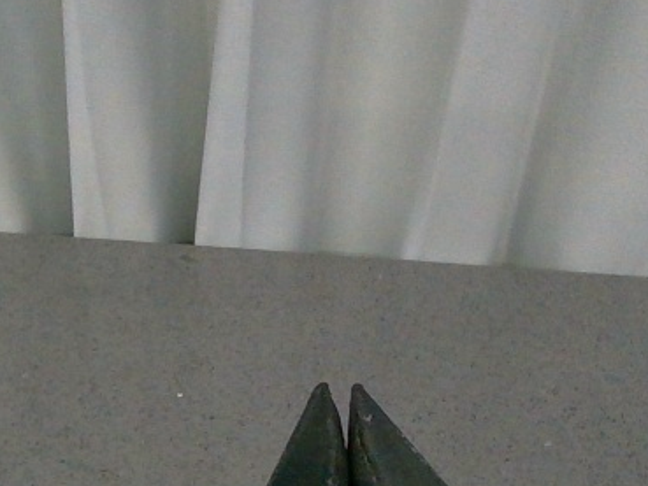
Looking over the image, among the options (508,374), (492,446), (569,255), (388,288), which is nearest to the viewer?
(492,446)

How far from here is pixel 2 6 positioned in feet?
1.919

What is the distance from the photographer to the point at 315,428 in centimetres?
8.6

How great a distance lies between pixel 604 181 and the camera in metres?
0.653

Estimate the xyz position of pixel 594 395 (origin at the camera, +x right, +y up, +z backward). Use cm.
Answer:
(20.2, -11.5, -54.2)

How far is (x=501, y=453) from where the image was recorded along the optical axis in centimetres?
48.0

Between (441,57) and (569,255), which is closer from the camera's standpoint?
(441,57)

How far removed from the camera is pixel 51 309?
1.901ft

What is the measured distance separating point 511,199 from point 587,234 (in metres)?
0.085

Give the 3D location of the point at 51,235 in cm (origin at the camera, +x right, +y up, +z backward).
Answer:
(-27.7, 0.7, -69.1)

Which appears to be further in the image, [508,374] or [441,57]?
[441,57]

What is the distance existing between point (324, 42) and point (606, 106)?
0.246 meters

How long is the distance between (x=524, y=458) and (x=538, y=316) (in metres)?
0.178

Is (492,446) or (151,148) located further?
(151,148)

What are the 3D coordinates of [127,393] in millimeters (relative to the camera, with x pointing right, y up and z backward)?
(-144, -110, -498)

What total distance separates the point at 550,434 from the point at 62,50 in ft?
1.670

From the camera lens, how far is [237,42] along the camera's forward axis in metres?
0.567

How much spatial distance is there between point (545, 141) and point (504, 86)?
0.077 m

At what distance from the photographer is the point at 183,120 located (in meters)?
0.648

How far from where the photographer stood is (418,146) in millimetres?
650

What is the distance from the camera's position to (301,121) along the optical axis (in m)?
0.623

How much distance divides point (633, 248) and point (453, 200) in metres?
0.181

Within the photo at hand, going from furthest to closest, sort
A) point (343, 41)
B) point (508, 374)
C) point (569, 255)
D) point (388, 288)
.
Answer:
point (569, 255) → point (388, 288) → point (343, 41) → point (508, 374)
